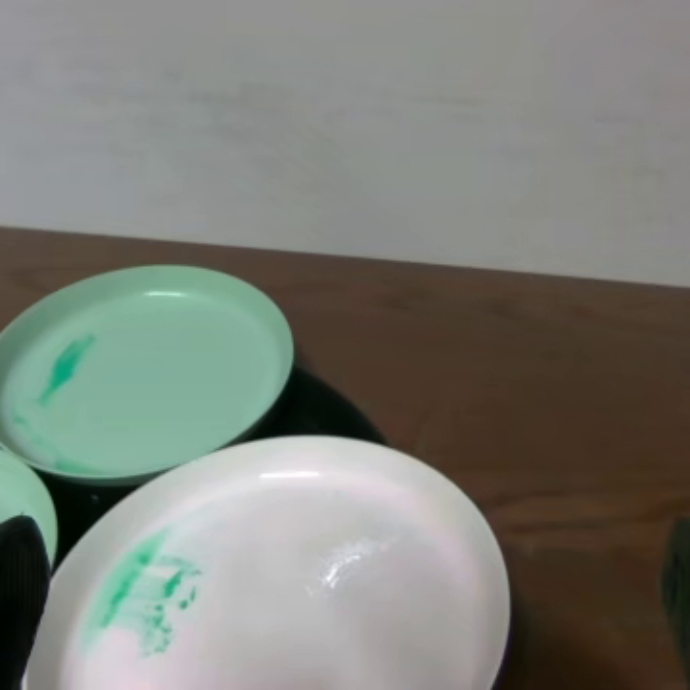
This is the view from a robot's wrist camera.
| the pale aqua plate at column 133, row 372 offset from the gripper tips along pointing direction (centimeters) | 27.5 |
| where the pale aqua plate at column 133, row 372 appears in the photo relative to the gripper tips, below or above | above |
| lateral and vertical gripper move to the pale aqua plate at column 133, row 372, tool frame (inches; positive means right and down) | (-5.3, 4.3) |
